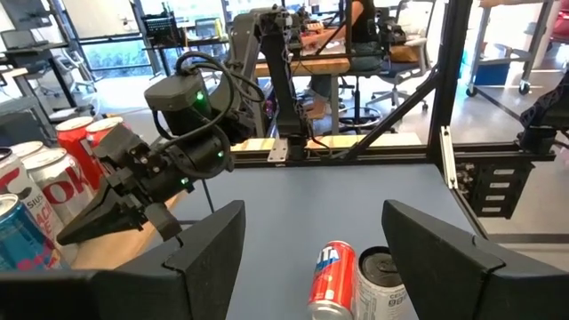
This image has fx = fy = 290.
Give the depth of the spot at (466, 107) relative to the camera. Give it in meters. Approx. 2.85m
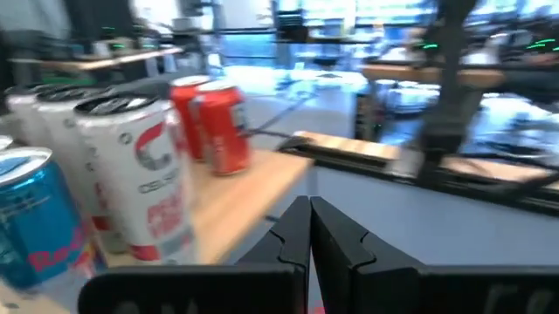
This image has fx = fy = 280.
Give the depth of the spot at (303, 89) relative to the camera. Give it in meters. Approx. 3.93m
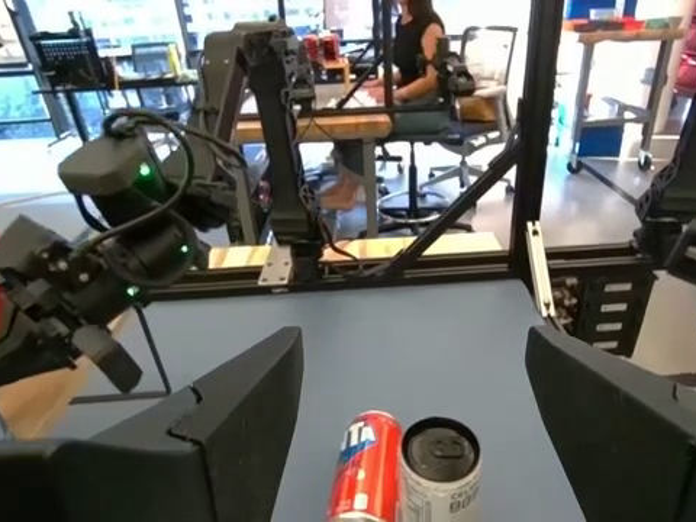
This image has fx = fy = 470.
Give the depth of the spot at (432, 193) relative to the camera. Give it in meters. Approx. 2.68m
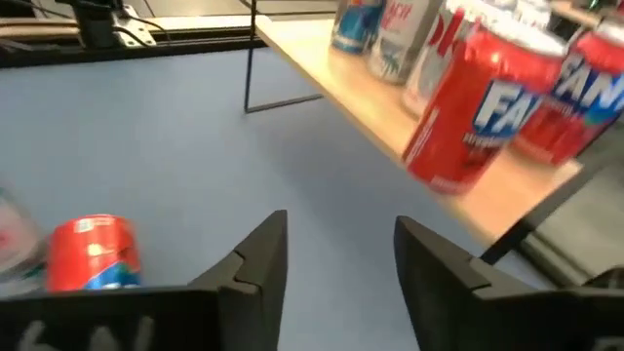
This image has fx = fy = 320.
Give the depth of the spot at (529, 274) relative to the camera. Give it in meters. Approx. 0.41m
